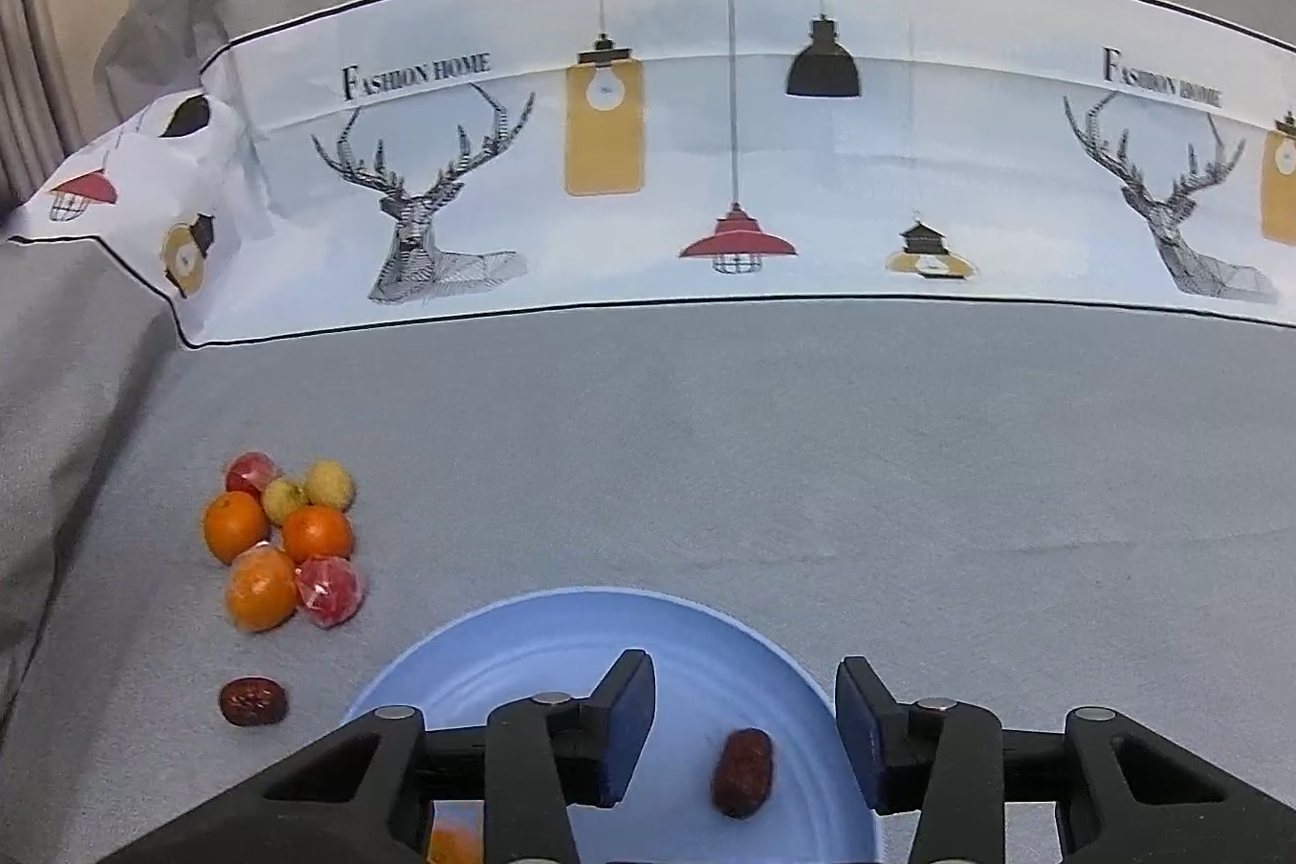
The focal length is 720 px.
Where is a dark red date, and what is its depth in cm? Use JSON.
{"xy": [743, 774], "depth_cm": 23.1}
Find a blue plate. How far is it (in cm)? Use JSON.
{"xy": [722, 679], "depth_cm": 26.3}
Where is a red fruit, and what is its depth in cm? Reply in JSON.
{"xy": [329, 585], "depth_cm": 27.4}
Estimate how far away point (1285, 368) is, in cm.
40.7
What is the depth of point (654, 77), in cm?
46.9
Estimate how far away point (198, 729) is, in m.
0.24
